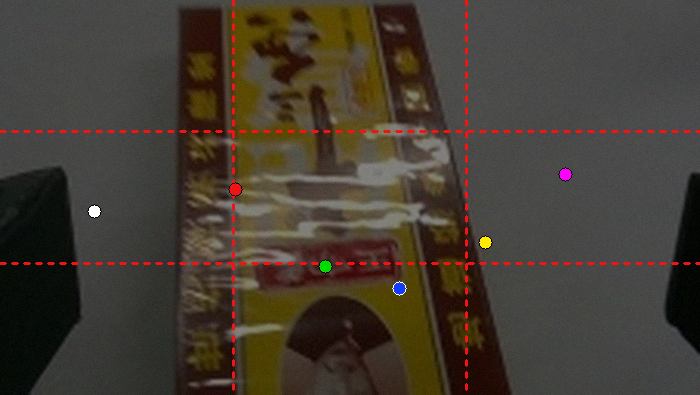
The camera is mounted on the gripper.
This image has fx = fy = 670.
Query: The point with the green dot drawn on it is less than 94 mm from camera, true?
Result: nope
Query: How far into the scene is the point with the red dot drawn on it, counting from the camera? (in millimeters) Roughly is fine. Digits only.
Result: 133
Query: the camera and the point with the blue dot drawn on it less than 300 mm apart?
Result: yep
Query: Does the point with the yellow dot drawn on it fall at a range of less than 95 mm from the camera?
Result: nope
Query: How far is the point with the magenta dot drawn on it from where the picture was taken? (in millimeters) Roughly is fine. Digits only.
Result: 179
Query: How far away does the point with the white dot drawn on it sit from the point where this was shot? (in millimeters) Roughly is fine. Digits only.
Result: 157
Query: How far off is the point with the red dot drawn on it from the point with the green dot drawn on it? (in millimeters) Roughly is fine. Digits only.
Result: 24
